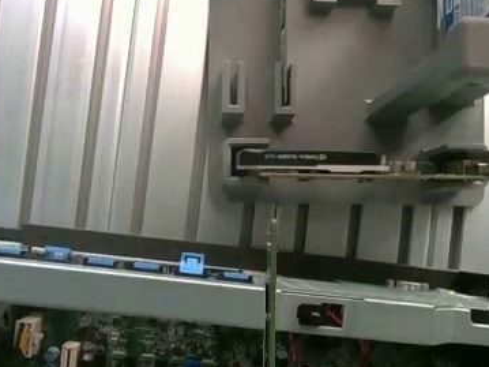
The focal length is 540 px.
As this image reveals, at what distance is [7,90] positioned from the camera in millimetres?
387

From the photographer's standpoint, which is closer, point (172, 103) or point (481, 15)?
point (481, 15)

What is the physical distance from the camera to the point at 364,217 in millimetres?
401

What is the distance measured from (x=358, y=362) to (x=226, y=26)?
25.8 centimetres

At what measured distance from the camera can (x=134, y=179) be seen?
0.39m

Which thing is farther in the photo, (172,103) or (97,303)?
(172,103)

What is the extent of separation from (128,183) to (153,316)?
0.18 metres

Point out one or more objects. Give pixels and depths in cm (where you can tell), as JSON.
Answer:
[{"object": "holder", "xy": [353, 81], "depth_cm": 40.4}, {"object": "ram", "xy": [274, 311]}]

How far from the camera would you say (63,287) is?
213 mm

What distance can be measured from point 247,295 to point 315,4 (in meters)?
0.26

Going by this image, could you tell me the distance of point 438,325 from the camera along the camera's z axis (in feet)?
0.75

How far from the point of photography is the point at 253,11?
40.2cm

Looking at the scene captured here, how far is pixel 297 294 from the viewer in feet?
0.73

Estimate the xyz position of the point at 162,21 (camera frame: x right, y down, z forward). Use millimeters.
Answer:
(-59, -117, 402)

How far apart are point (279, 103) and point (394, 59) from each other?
100mm

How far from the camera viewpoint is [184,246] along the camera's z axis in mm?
372

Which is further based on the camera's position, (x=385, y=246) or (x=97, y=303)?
(x=385, y=246)

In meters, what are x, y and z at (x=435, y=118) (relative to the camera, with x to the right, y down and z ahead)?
(0.143, -0.049, 0.409)
